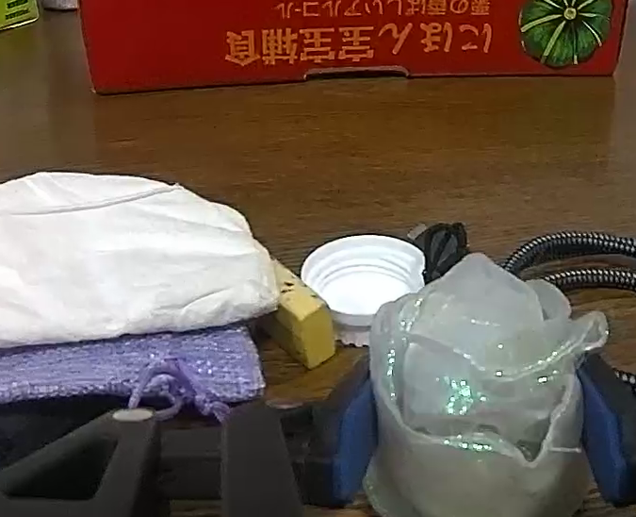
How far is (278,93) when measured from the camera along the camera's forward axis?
0.390 meters

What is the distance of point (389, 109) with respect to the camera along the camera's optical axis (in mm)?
366

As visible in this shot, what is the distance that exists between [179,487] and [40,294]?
3.74 inches

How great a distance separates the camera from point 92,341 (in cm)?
17.4

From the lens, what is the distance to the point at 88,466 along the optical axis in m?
0.094

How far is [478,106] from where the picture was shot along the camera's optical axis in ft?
1.196

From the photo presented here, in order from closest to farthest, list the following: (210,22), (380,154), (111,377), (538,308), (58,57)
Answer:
(538,308) < (111,377) < (380,154) < (210,22) < (58,57)

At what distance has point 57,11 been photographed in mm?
597

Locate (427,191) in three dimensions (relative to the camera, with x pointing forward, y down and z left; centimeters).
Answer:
(29.6, -2.9, -4.6)

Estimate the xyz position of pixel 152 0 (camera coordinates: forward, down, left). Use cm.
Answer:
(37.1, -14.0, 9.9)

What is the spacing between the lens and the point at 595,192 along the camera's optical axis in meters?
0.285

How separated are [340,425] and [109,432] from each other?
3.6cm

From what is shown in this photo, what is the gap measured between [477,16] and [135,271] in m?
0.272

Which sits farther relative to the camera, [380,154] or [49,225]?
[380,154]

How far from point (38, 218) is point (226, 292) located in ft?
0.204

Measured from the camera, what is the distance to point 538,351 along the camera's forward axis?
12.7 cm

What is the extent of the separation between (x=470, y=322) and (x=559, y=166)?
0.654 ft

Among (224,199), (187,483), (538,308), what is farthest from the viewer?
(224,199)

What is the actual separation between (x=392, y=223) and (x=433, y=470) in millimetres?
161

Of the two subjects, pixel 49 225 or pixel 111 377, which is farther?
pixel 49 225

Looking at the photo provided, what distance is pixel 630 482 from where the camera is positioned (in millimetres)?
93

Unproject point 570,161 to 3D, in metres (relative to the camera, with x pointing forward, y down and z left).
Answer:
(0.311, -0.045, -0.117)

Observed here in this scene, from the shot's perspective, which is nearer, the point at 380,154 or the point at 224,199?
the point at 224,199
